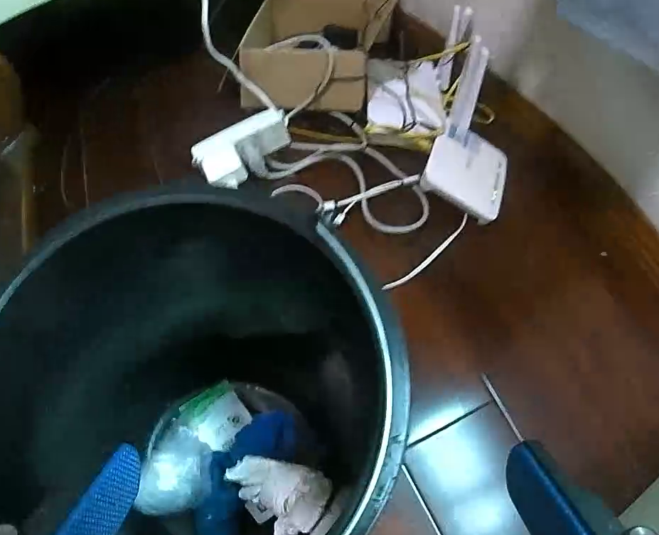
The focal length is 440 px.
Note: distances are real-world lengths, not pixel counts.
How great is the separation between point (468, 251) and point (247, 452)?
368 mm

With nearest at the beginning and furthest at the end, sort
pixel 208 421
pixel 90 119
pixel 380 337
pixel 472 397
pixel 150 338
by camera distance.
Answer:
pixel 380 337, pixel 150 338, pixel 208 421, pixel 472 397, pixel 90 119

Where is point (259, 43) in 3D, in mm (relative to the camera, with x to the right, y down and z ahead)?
(-127, -422, 734)

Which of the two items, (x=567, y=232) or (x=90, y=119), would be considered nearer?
(x=567, y=232)

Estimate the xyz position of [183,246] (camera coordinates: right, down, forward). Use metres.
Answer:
(-0.095, -0.015, 0.275)

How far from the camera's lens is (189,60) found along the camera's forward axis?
811mm

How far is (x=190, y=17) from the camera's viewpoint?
2.552ft

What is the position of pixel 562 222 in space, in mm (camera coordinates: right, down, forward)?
(342, -73, 576)

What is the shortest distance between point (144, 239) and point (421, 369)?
31.0cm

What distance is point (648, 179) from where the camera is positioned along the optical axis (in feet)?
1.557

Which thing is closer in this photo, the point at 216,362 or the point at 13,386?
the point at 13,386

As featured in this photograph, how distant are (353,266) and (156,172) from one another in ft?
1.648

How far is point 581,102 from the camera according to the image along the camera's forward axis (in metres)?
0.539

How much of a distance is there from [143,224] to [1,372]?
12.9 centimetres

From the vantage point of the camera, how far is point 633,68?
430 mm

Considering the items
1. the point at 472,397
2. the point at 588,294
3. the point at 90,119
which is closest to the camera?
the point at 472,397

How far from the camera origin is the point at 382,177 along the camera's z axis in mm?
599

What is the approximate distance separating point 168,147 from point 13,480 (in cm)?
56.4

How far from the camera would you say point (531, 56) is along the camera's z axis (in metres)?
0.589

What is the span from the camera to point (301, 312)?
0.289 metres

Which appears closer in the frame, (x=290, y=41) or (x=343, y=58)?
(x=343, y=58)

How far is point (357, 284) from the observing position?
0.208 meters

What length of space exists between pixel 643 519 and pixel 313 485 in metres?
0.332
